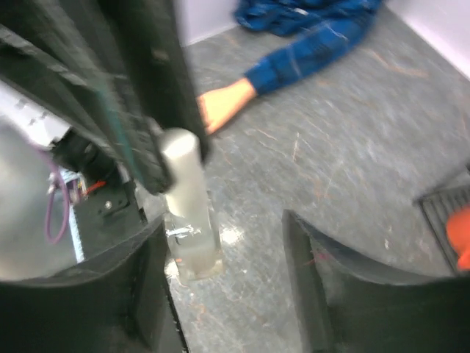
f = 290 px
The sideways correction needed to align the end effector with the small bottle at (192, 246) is 1.5 centimetres left.
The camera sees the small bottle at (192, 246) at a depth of 11.5 centimetres.
